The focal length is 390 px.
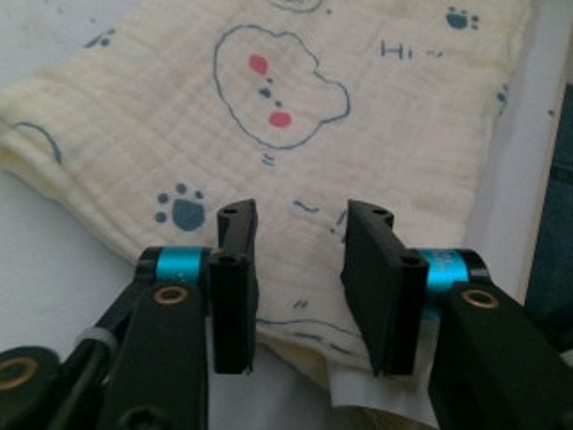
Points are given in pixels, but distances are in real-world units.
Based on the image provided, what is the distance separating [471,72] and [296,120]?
8.1 cm

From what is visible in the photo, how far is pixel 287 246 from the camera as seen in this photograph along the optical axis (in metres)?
0.101

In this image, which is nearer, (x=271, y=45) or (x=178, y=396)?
(x=178, y=396)

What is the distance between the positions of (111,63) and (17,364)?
0.102 m

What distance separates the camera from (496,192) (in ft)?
0.476

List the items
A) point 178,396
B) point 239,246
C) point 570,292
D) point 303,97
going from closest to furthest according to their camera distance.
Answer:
point 178,396
point 239,246
point 303,97
point 570,292

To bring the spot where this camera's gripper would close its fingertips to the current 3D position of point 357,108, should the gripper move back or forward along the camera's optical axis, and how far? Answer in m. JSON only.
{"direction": "forward", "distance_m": 0.032}

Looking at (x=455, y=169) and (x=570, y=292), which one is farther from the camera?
(x=570, y=292)

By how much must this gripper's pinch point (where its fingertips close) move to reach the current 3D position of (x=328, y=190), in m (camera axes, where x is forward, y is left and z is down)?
(0.003, -0.010, -0.015)

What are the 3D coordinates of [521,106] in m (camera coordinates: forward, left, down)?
(0.172, -0.101, -0.046)

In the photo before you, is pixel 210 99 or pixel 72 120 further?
pixel 210 99

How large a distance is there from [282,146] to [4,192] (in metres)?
0.091

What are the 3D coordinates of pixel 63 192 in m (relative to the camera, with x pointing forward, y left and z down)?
(0.094, 0.056, -0.006)

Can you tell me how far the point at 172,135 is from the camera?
11.7 cm

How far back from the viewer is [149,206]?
0.099 meters

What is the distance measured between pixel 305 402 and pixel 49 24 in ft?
0.591

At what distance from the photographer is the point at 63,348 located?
98mm

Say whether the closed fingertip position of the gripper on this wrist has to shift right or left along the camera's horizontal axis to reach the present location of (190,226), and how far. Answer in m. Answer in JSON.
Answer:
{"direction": "left", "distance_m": 0.028}

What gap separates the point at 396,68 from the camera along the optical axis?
6.43 inches

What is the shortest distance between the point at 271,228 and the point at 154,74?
0.225 feet

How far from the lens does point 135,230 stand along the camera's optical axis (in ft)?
0.311

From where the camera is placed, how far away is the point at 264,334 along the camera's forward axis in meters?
0.087

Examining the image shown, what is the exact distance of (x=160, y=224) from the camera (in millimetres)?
97

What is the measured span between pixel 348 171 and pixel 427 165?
2.6 cm

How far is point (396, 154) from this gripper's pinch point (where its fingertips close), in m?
0.047

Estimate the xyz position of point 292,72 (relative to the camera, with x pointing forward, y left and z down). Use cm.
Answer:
(15.4, -0.2, -5.6)

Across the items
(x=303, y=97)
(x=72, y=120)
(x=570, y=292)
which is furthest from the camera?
(x=570, y=292)
